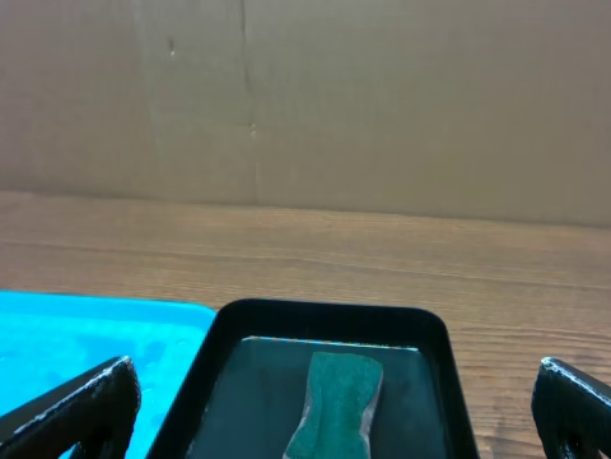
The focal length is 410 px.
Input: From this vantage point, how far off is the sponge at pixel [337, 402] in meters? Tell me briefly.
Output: Its depth is about 0.273 metres.
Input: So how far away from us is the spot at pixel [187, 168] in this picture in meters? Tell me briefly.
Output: 0.648 metres.
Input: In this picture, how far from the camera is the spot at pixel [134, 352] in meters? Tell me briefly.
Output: Depth: 0.362 metres.
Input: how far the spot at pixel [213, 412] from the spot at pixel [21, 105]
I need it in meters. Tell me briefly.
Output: Straight line: 0.588 metres.
